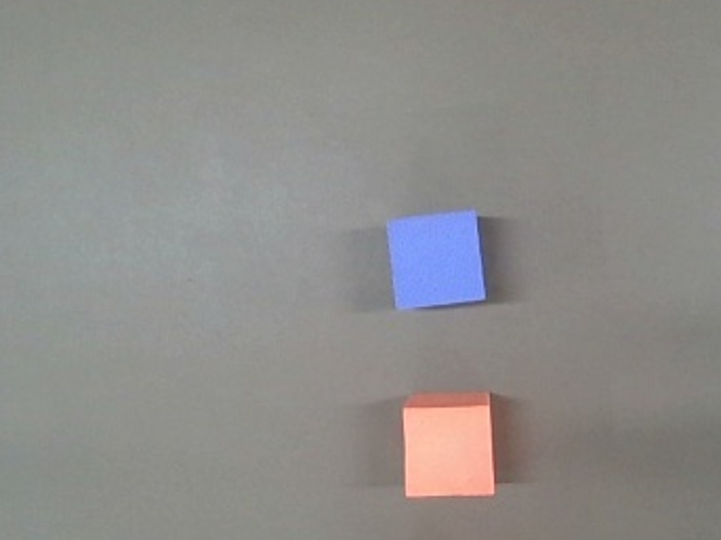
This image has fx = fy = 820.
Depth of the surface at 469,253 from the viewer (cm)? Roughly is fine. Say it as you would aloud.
Fifty-four centimetres.
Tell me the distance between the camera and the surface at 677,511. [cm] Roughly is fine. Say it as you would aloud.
Fifty-eight centimetres.
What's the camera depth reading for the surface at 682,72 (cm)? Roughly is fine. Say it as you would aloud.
Fifty-eight centimetres.
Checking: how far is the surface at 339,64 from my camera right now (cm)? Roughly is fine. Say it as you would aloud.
Sixty-one centimetres.
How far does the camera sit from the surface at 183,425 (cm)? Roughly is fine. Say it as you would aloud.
Sixty-three centimetres.
